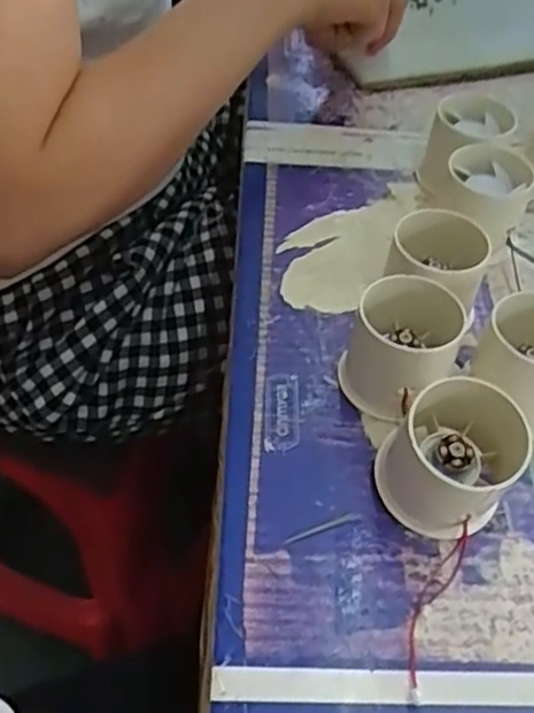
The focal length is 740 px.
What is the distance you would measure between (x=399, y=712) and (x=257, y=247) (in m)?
0.263

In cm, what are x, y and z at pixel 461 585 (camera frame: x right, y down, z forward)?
(8.1, 9.6, 31.0)

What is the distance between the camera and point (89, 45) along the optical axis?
47.3 cm

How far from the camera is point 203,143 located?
2.145ft

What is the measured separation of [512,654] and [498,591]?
0.026 metres

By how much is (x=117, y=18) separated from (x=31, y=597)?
638mm

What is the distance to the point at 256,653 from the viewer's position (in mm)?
289

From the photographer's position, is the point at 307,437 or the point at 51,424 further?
the point at 51,424

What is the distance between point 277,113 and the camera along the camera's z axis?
1.772ft

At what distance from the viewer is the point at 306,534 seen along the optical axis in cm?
32.1

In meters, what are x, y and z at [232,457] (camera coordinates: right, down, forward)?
(-0.016, 0.047, 0.345)

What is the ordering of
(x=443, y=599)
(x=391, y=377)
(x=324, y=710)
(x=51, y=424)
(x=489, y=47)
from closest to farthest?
(x=324, y=710) → (x=443, y=599) → (x=391, y=377) → (x=51, y=424) → (x=489, y=47)

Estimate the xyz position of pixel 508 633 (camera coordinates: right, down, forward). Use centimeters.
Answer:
(9.8, 11.2, 29.9)

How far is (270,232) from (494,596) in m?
0.243

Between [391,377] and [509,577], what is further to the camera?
[391,377]

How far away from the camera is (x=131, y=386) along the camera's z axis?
56.2 cm

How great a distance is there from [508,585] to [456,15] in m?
0.498

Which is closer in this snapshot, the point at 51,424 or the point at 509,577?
the point at 509,577

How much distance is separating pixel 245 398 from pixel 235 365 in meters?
0.022

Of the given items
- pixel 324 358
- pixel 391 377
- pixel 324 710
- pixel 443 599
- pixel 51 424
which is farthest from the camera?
pixel 51 424

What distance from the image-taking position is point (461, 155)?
435mm

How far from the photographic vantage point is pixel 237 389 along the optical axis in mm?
370

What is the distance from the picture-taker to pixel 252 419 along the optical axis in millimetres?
360
